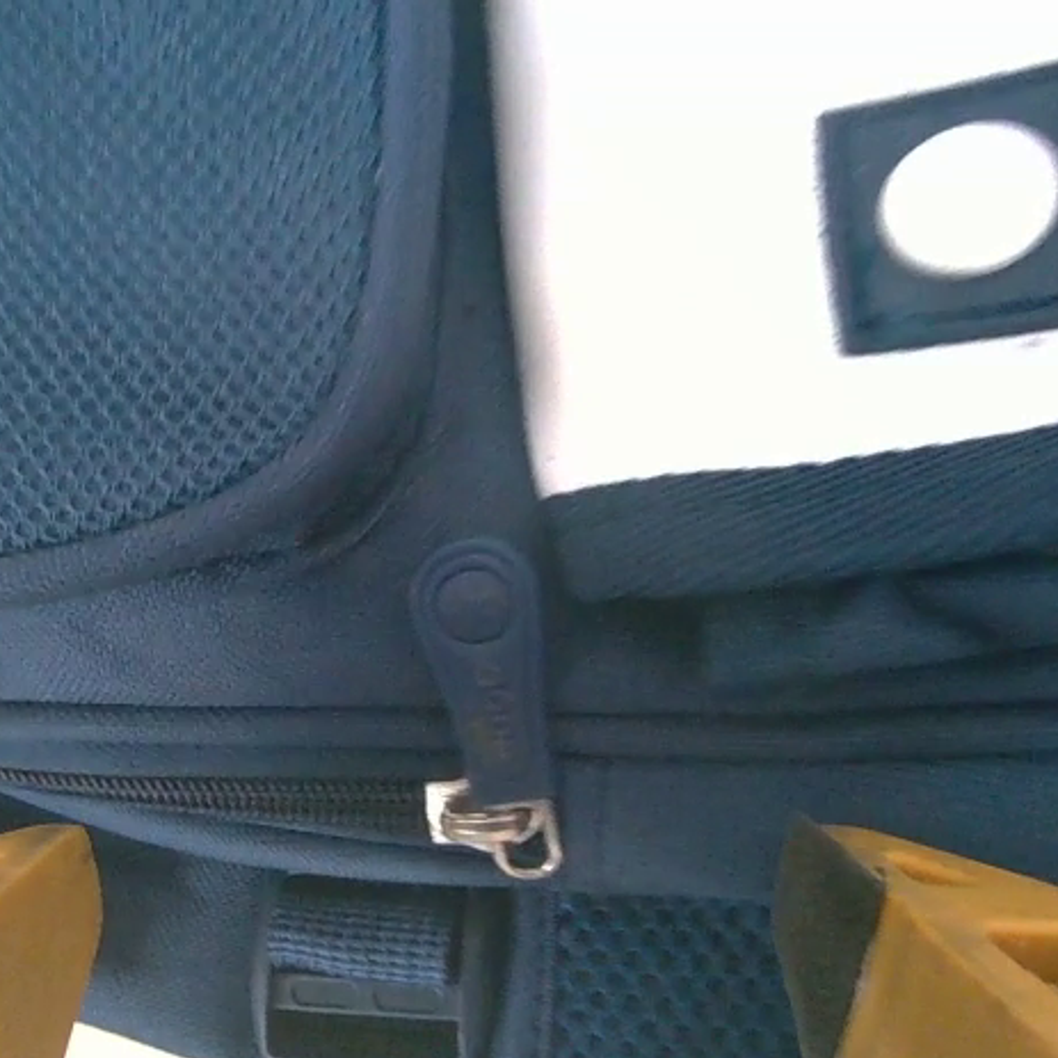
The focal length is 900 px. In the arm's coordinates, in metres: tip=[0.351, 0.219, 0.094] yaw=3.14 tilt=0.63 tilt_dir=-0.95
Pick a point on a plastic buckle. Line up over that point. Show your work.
Plastic buckle: at (412, 1022)
Where the gripper would land: (470, 846)
Offset right in the picture ≈ -0.012 m
Offset up in the picture ≈ -0.026 m
Picture right, in the arm's axes = (cos(yaw), sin(yaw)) = (cos(3.14), sin(3.14)) = (-1.000, 0.002)
Picture up, in the arm's axes = (-sin(yaw), cos(yaw)) = (-0.002, -1.000)
Move = offset right * picture right + offset up * picture up = -0.012 * (-1.000, 0.002) + (-0.026) * (-0.002, -1.000) = (0.012, 0.026) m
Target = tip + move = (0.351, 0.219) + (0.012, 0.026) = (0.363, 0.245) m
Length of the move = sqrt(0.012^2 + 0.026^2) = 0.029 m
Lined up before the move (within 0.02 m)? 0.029 >= 0.02, so no
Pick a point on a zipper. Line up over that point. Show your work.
Zipper: at (474, 595)
Where the gripper would land: (470, 846)
Offset right in the picture ≈ 0.004 m
Offset up in the picture ≈ 0.028 m
Picture right, in the arm's axes = (cos(yaw), sin(yaw)) = (cos(3.14), sin(3.14)) = (-1.000, 0.002)
Picture up, in the arm's axes = (-sin(yaw), cos(yaw)) = (-0.002, -1.000)
Move = offset right * picture right + offset up * picture up = 0.004 * (-1.000, 0.002) + 0.028 * (-0.002, -1.000) = (-0.004, -0.028) m
Target = tip + move = (0.351, 0.219) + (-0.004, -0.028) = (0.347, 0.191) m
Length of the move = sqrt((-0.004)^2 + (-0.028)^2) = 0.028 m
Lined up before the move (within 0.02 m)? 0.028 >= 0.02, so no
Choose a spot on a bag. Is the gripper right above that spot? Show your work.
Bag: at (133, 524)
Where the gripper would land: (470, 846)
Offset right in the picture ≈ -0.025 m
Offset up in the picture ≈ 0.036 m
Picture right, in the arm's axes = (cos(yaw), sin(yaw)) = (cos(3.14), sin(3.14)) = (-1.000, 0.002)
Picture up, in the arm's axes = (-sin(yaw), cos(yaw)) = (-0.002, -1.000)
Move = offset right * picture right + offset up * picture up = -0.025 * (-1.000, 0.002) + 0.036 * (-0.002, -1.000) = (0.025, -0.036) m
Target = tip + move = (0.351, 0.219) + (0.025, -0.036) = (0.376, 0.183) m
Length of the move = sqrt(0.025^2 + (-0.036)^2) = 0.044 m
Lined up (within 0.02 m)? 0.044 >= 0.02, so no
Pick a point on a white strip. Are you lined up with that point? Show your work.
White strip: at (666, 252)
Where the gripper would land: (470, 846)
Offset right in the picture ≈ 0.024 m
Offset up in the picture ≈ 0.062 m
Picture right, in the arm's axes = (cos(yaw), sin(yaw)) = (cos(3.14), sin(3.14)) = (-1.000, 0.002)
Picture up, in the arm's axes = (-sin(yaw), cos(yaw)) = (-0.002, -1.000)
Move = offset right * picture right + offset up * picture up = 0.024 * (-1.000, 0.002) + 0.062 * (-0.002, -1.000) = (-0.024, -0.062) m
Target = tip + move = (0.351, 0.219) + (-0.024, -0.062) = (0.327, 0.157) m
Length of the move = sqrt((-0.024)^2 + (-0.062)^2) = 0.066 m
Lined up (within 0.02 m)? 0.066 >= 0.02, so no
